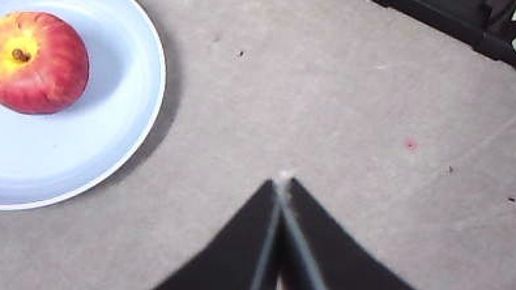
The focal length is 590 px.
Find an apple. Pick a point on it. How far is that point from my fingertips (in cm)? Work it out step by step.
Where the fingertips would meet: at (282, 194), depth ≈ 13.4 cm
Apple: at (33, 65), depth ≈ 40.2 cm
Forward = object depth - fingertip depth = 40.2 - 13.4 = 26.8 cm
Right of the fingertips ≈ -17.0 cm
Down from the fingertips ≈ -3.6 cm
Distance = sqrt(forward^2 + right^2 + down^2) = sqrt(26.8^2 + (-17.0)^2 + (-3.6)^2) = 31.9 cm
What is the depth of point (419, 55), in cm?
52.5
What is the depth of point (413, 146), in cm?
48.9
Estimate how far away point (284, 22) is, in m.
0.521
